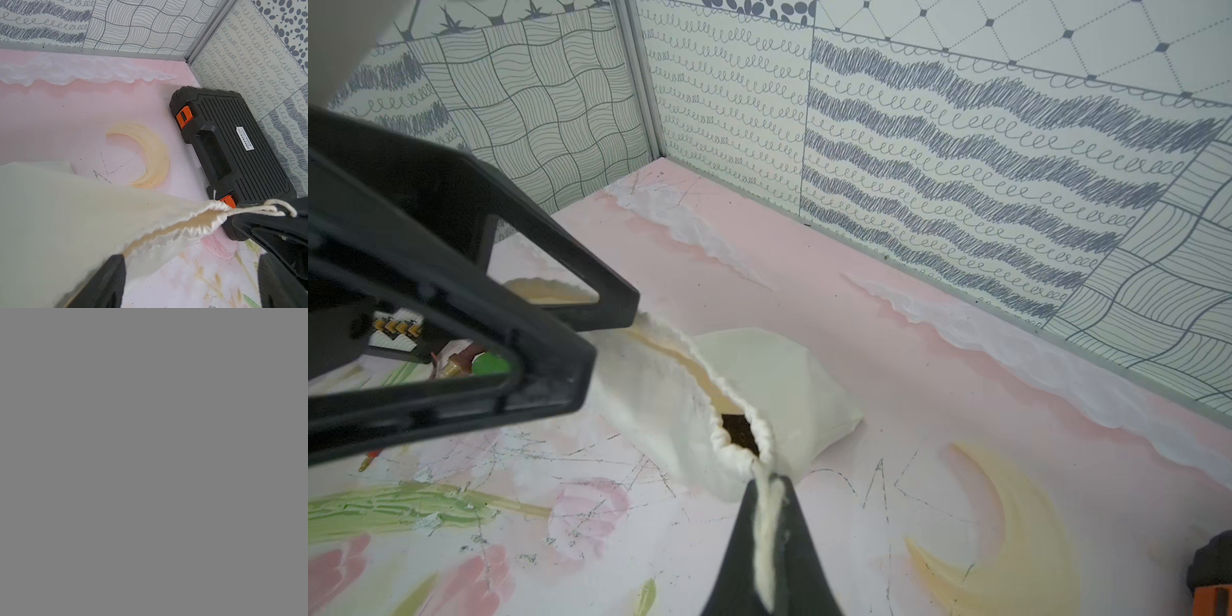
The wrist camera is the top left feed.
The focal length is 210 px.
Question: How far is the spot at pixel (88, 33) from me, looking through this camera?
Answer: ~529 millimeters.

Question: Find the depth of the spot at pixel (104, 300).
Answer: ~81 millimeters.

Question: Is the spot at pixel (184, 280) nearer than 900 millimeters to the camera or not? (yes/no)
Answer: Yes.

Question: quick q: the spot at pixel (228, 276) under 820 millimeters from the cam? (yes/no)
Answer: Yes.

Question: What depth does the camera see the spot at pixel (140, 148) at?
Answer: ~475 millimeters.

